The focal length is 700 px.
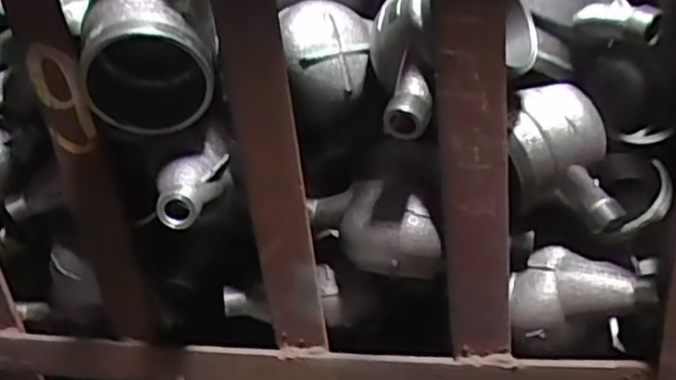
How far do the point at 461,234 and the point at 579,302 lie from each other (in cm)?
9.0

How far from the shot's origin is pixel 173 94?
1.475 feet

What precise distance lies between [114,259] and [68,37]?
0.173 metres

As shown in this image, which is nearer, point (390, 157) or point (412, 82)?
point (412, 82)

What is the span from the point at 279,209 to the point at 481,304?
0.490 feet

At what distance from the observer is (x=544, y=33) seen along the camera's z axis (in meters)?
0.447

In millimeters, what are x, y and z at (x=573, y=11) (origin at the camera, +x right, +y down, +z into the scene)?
(147, -111, 437)

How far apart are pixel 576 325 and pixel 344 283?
15.9cm

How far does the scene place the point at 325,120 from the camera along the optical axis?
1.528ft

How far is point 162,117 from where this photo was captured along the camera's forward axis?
1.511 feet

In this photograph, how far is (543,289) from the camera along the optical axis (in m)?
0.466

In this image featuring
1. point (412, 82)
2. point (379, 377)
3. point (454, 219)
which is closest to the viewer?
point (412, 82)

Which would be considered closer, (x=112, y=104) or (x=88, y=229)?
(x=112, y=104)

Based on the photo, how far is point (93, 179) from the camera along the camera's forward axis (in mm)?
494

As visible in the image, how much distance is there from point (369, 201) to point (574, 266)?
0.143m

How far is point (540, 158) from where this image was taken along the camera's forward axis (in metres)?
0.445

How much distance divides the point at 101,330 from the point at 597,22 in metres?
0.434

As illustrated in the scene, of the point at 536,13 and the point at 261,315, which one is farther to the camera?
the point at 261,315

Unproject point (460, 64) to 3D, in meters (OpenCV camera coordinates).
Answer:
(0.068, -0.069, 0.387)

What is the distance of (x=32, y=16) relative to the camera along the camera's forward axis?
17.04 inches

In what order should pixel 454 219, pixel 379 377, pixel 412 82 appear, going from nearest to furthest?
1. pixel 412 82
2. pixel 454 219
3. pixel 379 377

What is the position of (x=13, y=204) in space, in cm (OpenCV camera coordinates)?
(-24.7, 1.1, 53.4)

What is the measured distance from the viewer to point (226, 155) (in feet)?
1.487
